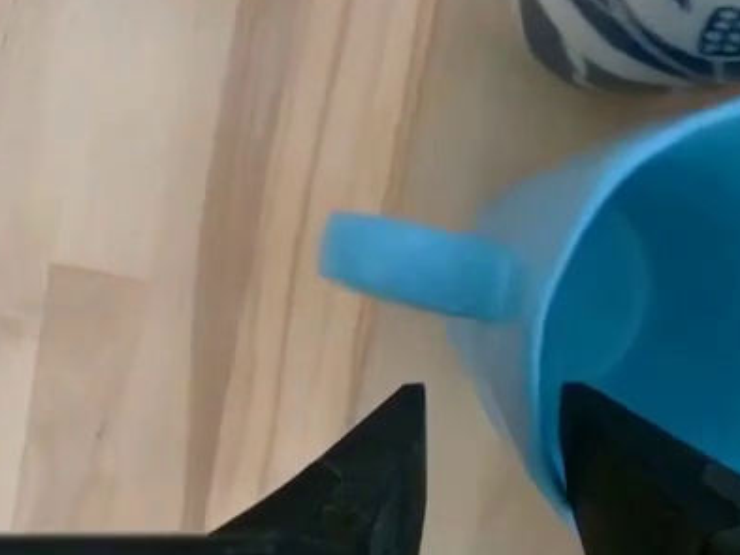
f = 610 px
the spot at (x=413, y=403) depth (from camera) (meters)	0.10
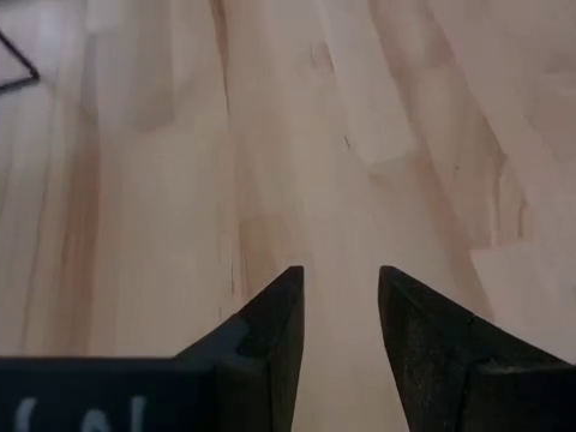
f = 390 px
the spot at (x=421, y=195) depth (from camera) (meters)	0.25
